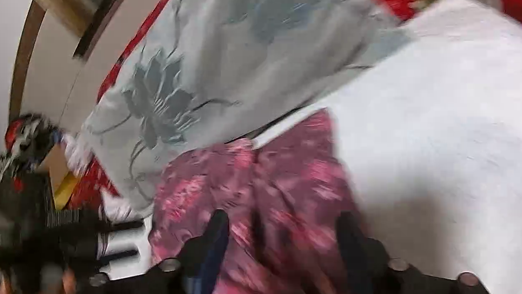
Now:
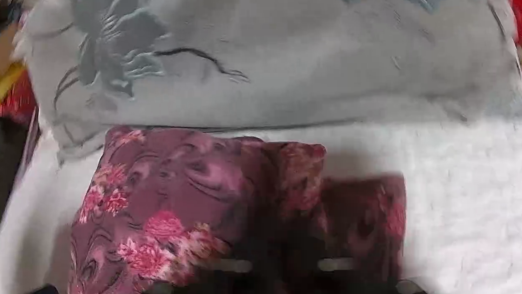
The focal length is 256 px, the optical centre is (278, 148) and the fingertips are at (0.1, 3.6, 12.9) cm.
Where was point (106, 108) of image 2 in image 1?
[169, 157]
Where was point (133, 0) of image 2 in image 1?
[170, 86]
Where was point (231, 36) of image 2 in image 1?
[227, 85]
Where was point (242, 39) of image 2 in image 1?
[232, 84]
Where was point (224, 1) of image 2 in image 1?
[216, 69]
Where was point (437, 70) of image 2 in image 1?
[330, 51]
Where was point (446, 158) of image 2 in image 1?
[358, 90]
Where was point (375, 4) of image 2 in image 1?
[281, 39]
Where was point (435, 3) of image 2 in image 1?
[306, 20]
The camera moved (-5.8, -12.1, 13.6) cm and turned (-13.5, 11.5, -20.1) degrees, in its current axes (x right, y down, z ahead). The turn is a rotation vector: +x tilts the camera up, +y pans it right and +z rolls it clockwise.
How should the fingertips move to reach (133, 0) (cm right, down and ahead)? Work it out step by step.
Same point in image 1: (170, 86)
Lens distortion: too large to triangulate
Depth ≈ 18.5 cm
Right of the camera ≈ -13.9 cm
Down from the camera ≈ -14.1 cm
From the fingertips = (right, down, depth) - fingertips = (-13.9, -14.1, 18.5) - (0.1, 3.6, 12.9) = (-14.0, -17.7, 5.6) cm
Between the fingers? no
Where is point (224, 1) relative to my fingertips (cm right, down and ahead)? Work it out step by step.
Same point in image 1: (216, 69)
Lens distortion: too large to triangulate
Depth ≈ 17.2 cm
Right of the camera ≈ -4.2 cm
Down from the camera ≈ -11.5 cm
From the fingertips = (right, down, depth) - fingertips = (-4.2, -11.5, 17.2) - (0.1, 3.6, 12.9) = (-4.3, -15.1, 4.3) cm
Between the fingers? no
